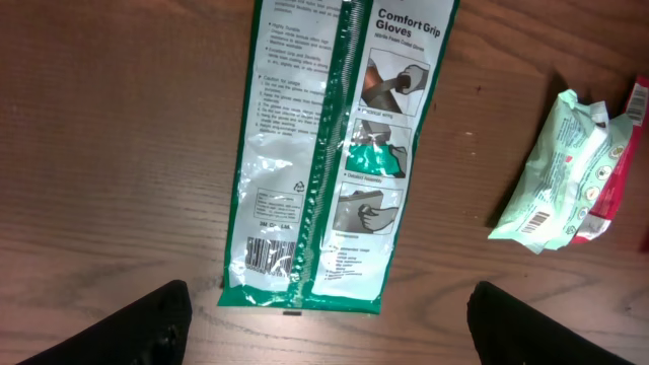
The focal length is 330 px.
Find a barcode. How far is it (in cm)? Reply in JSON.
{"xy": [269, 252], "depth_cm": 25.4}
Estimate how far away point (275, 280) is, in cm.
26.2
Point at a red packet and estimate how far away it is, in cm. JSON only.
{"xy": [600, 216], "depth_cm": 28.9}
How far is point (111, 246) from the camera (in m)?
0.25
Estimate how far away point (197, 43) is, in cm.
21.9
